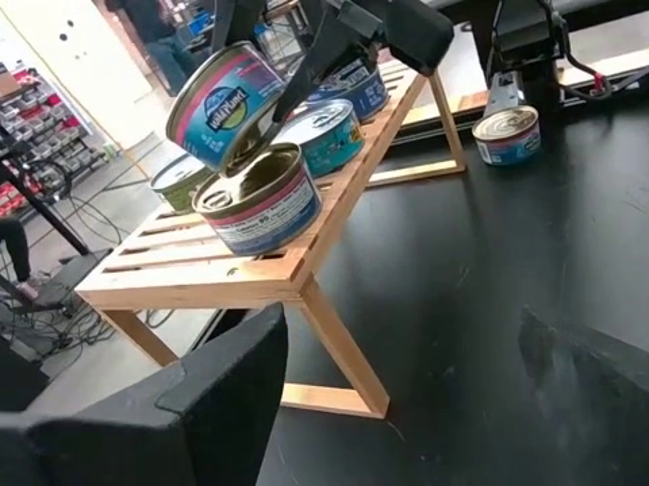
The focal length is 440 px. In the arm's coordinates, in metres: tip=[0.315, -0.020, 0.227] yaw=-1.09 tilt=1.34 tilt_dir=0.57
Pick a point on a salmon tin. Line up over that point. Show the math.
Salmon tin: pixel (218, 108)
Spot straight below the gripper: below the picture
Gap right in the picture ≈ -0.094 m
Gap up in the picture ≈ 0.185 m
Picture right, in the arm's axes = (cos(yaw), sin(yaw)) = (cos(-1.09), sin(-1.09)) = (0.462, -0.887)
Picture up, in the arm's axes = (-sin(yaw), cos(yaw)) = (0.887, 0.462)
Move = gap right · picture right + gap up · picture up = -0.094 · (0.462, -0.887) + 0.185 · (0.887, 0.462) = (0.121, 0.169) m
Target = tip + move = (0.315, -0.020) + (0.121, 0.169) = (0.436, 0.149) m
Distance to move = √(0.121² + 0.169²) = 0.208 m
Lined up to begin with (within 0.02 m)? 0.208 ≥ 0.02, so no
